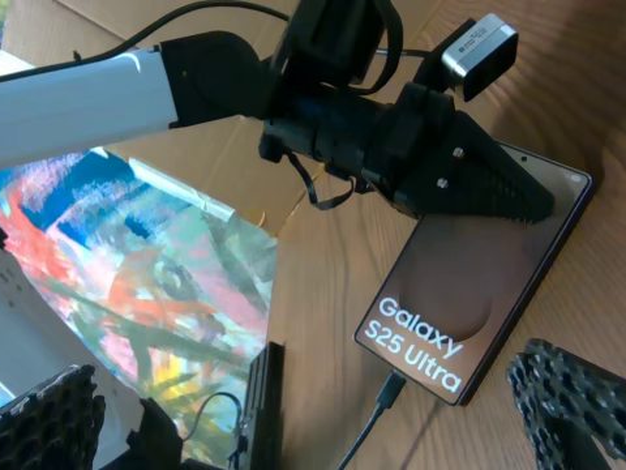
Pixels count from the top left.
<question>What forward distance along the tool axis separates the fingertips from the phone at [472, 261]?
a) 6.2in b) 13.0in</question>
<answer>a) 6.2in</answer>
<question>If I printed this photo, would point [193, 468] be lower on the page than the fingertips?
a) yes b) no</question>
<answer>a) yes</answer>
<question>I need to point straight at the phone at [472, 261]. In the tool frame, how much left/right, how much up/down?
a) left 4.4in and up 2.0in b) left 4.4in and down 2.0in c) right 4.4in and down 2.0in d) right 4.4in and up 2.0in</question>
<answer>c) right 4.4in and down 2.0in</answer>
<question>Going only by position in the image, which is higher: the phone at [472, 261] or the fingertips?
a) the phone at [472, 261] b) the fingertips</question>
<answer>a) the phone at [472, 261]</answer>
